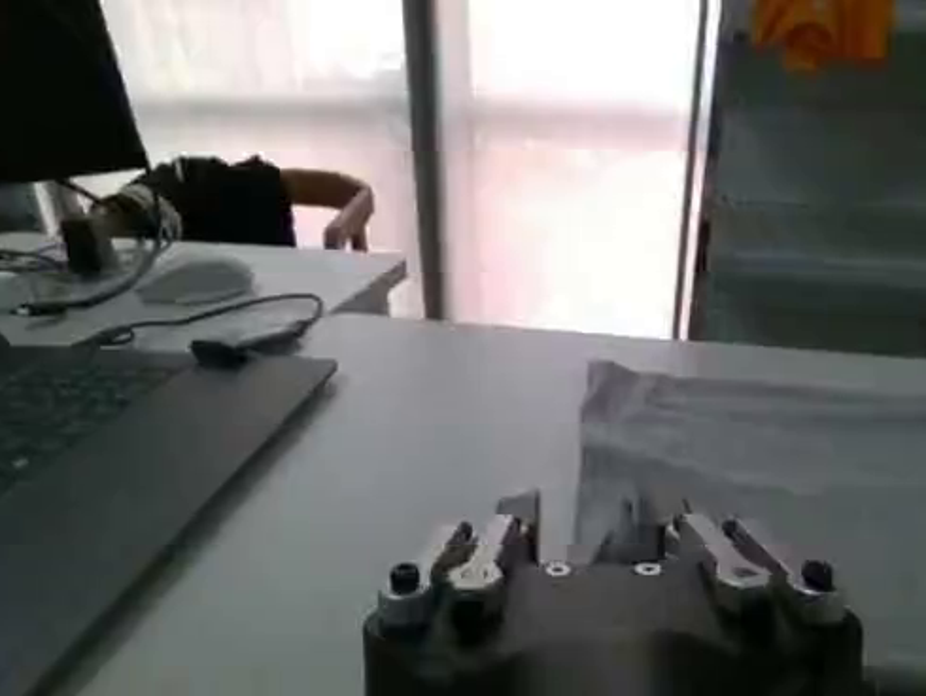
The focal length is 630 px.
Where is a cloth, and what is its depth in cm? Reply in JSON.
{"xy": [847, 40], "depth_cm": 85.4}
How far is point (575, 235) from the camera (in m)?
1.645
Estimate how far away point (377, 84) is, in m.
1.631
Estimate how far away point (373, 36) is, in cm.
158.6
